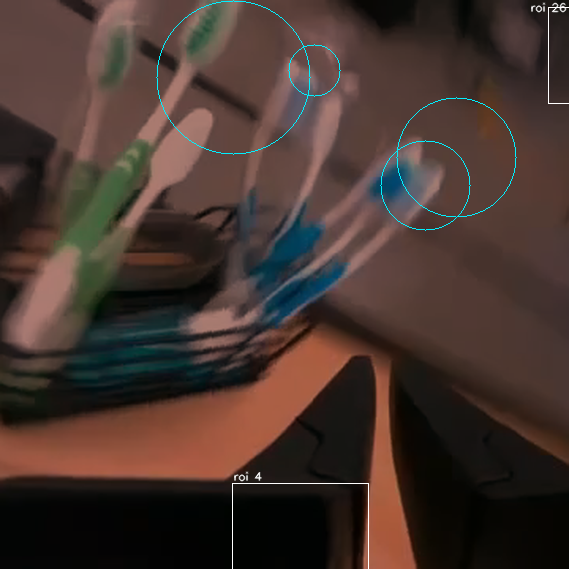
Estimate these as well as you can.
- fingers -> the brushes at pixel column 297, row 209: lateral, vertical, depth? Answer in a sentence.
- I can touch the brushes at pixel column 297, row 209 with my fingertips by moving 28 millimeters to the left, 2 millimeters up and 175 millimeters forward.
